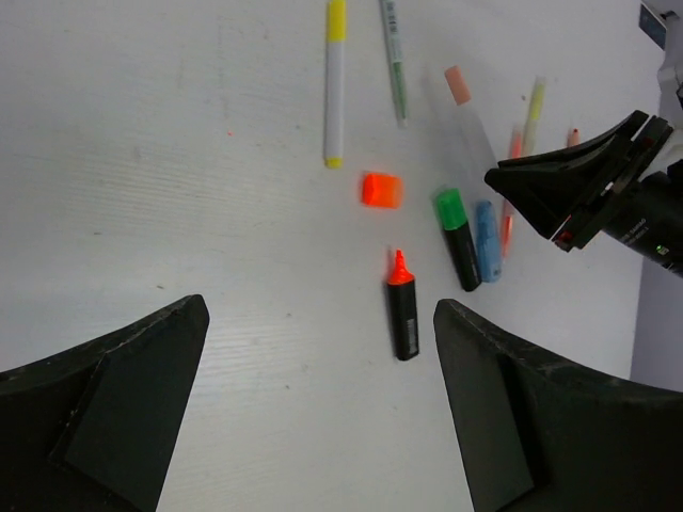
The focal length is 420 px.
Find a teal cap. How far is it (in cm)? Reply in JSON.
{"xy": [449, 203], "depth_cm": 38.4}
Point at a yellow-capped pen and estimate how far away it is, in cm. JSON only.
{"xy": [331, 160], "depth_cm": 31.8}
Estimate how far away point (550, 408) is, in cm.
7.0
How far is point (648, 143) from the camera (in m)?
0.28
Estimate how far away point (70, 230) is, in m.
0.23
